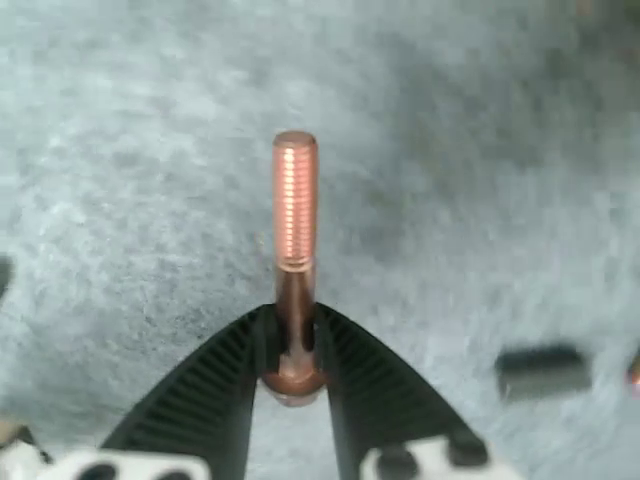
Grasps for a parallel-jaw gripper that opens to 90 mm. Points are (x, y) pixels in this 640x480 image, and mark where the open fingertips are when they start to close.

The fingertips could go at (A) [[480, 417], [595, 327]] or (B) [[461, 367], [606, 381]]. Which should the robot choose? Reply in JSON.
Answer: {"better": "B", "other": "slips"}

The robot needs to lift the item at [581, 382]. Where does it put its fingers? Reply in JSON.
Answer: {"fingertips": [[446, 349], [624, 384]]}

